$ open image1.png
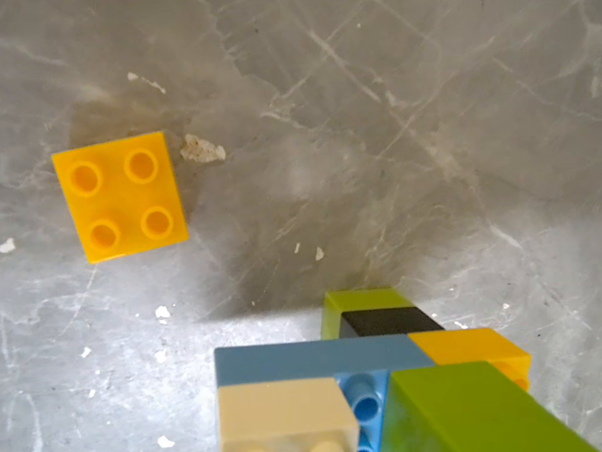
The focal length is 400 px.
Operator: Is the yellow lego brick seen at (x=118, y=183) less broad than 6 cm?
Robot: yes
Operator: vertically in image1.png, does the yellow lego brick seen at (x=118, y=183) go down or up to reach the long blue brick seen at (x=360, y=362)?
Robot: down
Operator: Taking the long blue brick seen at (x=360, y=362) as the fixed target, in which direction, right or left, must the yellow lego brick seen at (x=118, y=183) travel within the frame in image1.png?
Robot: right
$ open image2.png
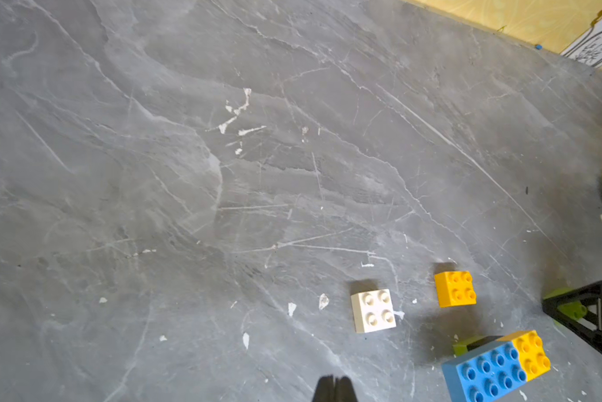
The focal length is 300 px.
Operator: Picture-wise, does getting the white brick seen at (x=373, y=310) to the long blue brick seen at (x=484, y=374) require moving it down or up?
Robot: down
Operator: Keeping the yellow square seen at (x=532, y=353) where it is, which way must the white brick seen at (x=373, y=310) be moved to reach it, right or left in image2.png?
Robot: right
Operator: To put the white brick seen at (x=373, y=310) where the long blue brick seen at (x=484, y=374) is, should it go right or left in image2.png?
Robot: right
